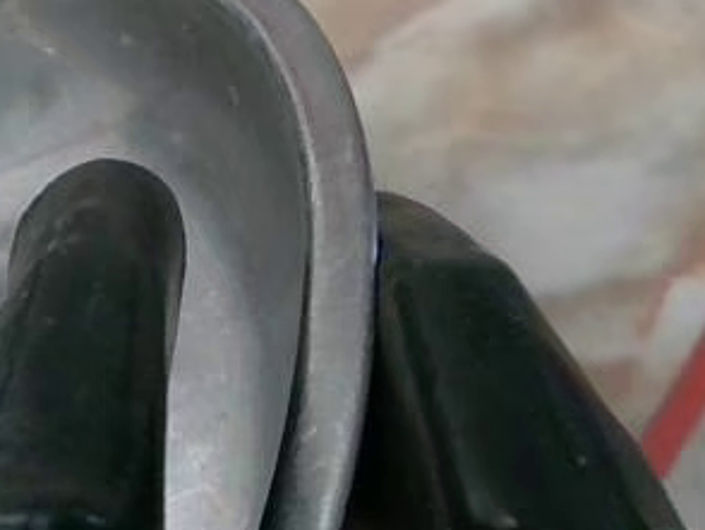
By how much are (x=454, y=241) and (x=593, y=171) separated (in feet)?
0.175

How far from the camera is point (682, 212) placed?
133mm

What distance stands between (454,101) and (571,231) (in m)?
0.035

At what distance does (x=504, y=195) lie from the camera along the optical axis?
14.4 centimetres

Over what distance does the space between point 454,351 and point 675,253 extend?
68 millimetres

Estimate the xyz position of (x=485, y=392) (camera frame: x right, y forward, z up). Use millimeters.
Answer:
(9, 67, -9)

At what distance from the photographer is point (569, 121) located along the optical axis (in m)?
0.150

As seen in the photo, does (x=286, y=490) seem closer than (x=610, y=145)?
Yes

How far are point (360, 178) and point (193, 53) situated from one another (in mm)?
65

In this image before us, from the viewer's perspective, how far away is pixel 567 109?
152mm

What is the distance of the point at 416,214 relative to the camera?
0.346 ft

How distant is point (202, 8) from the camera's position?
0.450 ft

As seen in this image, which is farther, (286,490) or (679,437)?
(679,437)

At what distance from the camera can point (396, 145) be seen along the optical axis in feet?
0.514

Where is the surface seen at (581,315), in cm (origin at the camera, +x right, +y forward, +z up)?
(2.8, 12.7, -0.6)

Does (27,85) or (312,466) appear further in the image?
(27,85)

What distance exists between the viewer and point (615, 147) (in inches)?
5.67

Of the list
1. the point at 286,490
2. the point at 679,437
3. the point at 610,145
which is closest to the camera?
the point at 286,490

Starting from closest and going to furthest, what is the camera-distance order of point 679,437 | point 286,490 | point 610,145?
point 286,490 → point 679,437 → point 610,145

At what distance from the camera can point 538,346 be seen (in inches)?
2.89

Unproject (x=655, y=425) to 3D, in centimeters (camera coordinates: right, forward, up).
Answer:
(3.4, 11.3, -1.8)
